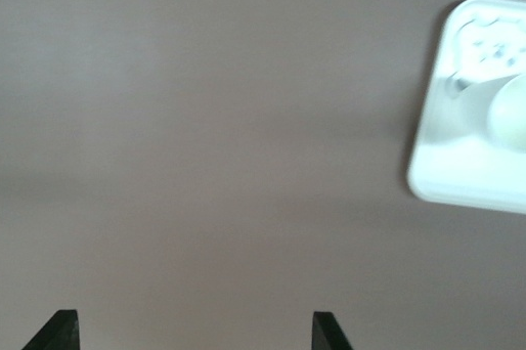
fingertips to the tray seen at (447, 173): 398 millimeters
